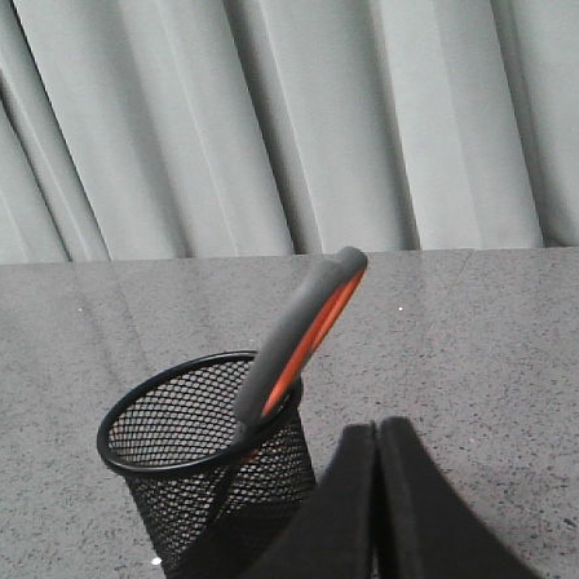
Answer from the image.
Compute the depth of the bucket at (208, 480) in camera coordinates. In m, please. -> Estimated at 0.240 meters.
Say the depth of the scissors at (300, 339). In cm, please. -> It's roughly 19.9 centimeters from the lens.
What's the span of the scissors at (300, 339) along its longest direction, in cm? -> Roughly 7.1 centimeters at its longest.
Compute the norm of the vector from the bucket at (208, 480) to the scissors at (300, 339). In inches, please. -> Roughly 3.1 inches in a straight line.
